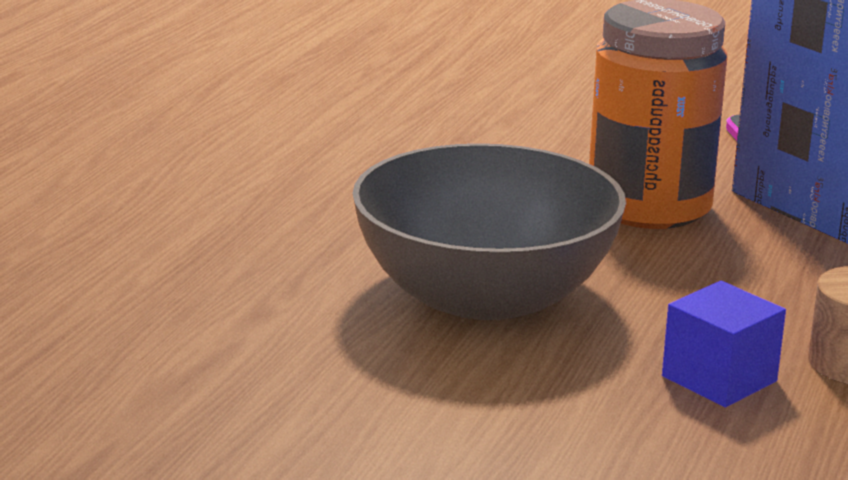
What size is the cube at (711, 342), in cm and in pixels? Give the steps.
Actual size ≈ 5.3 cm
Edges: (665, 337), (780, 351)
Size in the image = √((780 − 665)² + (351 − 337)²) = 116 px
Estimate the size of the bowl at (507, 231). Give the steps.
Actual size ≈ 12.4 cm
Edges: (361, 231), (617, 231)
Size in the image = 617 − 361 = 256 px
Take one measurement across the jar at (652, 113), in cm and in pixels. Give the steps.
Actual size ≈ 7.1 cm
Edges: (592, 109), (721, 118)
Size in the image = √((721 − 592)² + (118 − 109)²) = 129 px
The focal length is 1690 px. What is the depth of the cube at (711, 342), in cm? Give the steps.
Distance = focal length × actual size ÷ size in the image = 1690 × 5.3 ÷ 116 = 77.2 cm
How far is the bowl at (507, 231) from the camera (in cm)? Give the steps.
Distance = focal length × actual size ÷ size in the image = 1690 × 12.4 ÷ 256 = 81.9 cm
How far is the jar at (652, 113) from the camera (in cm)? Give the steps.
Distance = focal length × actual size ÷ size in the image = 1690 × 7.1 ÷ 129 = 93.0 cm
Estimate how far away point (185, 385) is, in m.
0.78
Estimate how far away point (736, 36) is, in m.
1.27
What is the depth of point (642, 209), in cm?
93.6
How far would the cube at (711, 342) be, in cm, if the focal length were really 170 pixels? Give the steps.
Distance = focal length × actual size ÷ size in the image = 170 × 5.3 ÷ 116 = 7.8 cm
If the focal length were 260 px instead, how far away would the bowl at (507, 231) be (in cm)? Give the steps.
Distance = focal length × actual size ÷ size in the image = 260 × 12.4 ÷ 256 = 12.6 cm
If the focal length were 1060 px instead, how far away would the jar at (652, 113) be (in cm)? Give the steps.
Distance = focal length × actual size ÷ size in the image = 1060 × 7.1 ÷ 129 = 58.3 cm
